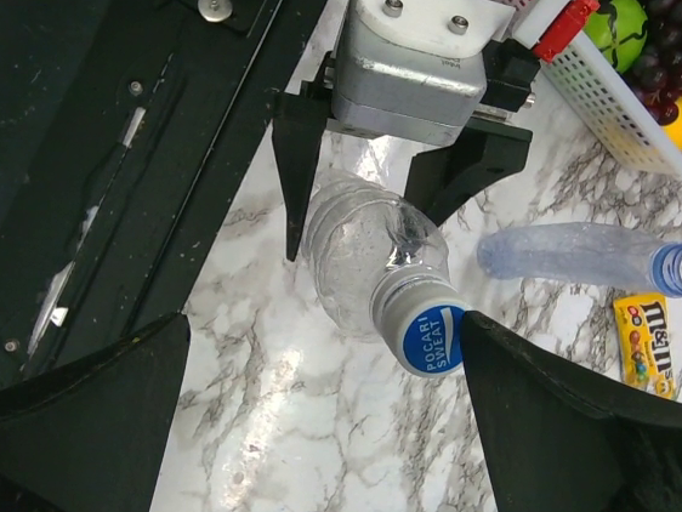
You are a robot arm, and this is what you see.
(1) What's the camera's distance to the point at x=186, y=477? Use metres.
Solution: The camera is separated from the point at x=186, y=477 by 0.421 metres.
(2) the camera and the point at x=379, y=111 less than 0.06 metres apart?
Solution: nope
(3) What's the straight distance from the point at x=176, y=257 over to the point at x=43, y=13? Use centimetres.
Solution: The actual distance between the point at x=176, y=257 and the point at x=43, y=13 is close to 23.1 centimetres.
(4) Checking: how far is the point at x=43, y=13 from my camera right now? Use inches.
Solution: The estimated depth of the point at x=43, y=13 from the camera is 15.7 inches.
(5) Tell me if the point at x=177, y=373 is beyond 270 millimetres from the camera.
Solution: nope
